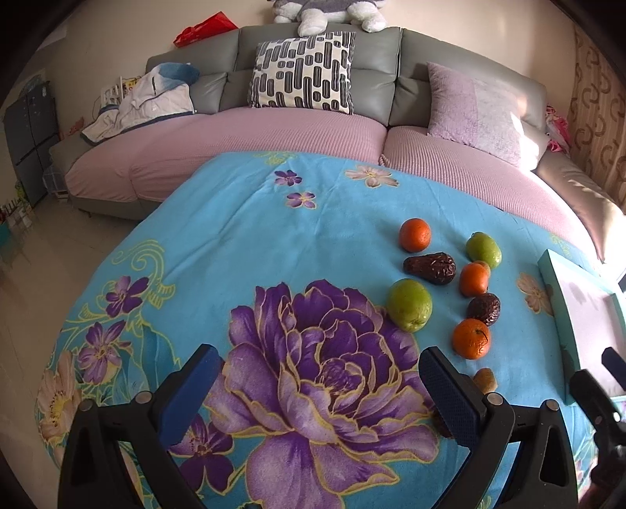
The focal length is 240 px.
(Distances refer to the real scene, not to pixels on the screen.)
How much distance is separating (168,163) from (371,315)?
0.671m

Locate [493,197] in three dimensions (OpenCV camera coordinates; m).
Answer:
(0.391, -0.174, 0.405)

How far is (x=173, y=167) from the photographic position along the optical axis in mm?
529

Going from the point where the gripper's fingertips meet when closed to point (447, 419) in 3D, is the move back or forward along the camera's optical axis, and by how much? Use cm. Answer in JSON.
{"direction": "back", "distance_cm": 5.6}

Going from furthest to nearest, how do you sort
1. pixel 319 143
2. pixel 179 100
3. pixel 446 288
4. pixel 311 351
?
1. pixel 179 100
2. pixel 319 143
3. pixel 446 288
4. pixel 311 351

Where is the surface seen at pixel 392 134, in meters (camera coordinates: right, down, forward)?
(0.262, -0.491, 0.701)

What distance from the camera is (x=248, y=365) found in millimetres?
164

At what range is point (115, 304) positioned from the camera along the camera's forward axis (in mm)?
176

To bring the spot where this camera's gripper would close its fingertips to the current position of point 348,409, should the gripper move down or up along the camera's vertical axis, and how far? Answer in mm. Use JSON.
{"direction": "down", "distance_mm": 58}

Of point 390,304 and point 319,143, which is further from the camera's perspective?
point 319,143

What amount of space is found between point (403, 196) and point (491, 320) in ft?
0.738

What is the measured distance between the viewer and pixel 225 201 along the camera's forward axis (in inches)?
11.46

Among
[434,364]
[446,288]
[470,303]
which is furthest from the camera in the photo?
[446,288]

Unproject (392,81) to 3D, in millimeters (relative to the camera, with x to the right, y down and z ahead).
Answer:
(311, -808, 716)

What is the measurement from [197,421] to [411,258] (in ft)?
0.786

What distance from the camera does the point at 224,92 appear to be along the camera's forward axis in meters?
0.853

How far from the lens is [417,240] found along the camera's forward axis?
242mm

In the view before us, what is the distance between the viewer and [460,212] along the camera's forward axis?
321 millimetres

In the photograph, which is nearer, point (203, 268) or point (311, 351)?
point (311, 351)

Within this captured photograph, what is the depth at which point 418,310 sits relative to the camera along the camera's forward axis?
0.572ft

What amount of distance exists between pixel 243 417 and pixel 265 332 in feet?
0.225

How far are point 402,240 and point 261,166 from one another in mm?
260

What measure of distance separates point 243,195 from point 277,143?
10.03 inches

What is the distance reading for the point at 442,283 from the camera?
22.3cm

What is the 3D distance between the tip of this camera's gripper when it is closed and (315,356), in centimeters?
4.8

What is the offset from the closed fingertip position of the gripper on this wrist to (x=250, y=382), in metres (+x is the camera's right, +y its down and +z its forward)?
(-0.048, 0.041, 0.026)
